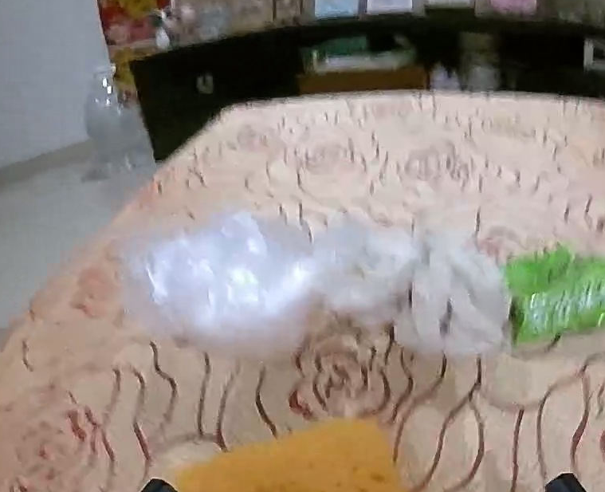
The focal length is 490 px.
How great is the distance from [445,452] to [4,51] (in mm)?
2574

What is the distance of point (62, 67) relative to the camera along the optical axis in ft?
6.390

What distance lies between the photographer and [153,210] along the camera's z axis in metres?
0.398

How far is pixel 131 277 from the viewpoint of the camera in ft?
0.687

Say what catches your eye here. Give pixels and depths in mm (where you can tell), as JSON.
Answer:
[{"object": "green wrapper", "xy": [574, 301], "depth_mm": 193}, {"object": "crumpled clear plastic bag", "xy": [223, 289]}]

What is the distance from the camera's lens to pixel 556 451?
0.496 feet

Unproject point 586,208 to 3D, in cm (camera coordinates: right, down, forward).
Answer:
(19.2, -3.4, 30.1)

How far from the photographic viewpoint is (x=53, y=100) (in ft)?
6.752

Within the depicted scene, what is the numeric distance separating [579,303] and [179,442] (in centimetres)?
18.3

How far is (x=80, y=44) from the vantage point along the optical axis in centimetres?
187.2

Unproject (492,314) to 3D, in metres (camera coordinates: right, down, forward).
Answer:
(0.077, 0.026, 0.188)

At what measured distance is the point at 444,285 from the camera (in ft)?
0.622

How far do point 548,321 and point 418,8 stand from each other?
1.246m

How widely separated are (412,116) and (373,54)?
3.055 ft

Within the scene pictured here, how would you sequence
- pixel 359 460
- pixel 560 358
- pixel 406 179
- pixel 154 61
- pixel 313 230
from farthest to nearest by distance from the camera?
pixel 154 61 → pixel 406 179 → pixel 313 230 → pixel 560 358 → pixel 359 460

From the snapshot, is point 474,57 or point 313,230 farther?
point 474,57

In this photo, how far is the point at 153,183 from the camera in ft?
1.506

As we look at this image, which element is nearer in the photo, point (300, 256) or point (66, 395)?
point (300, 256)
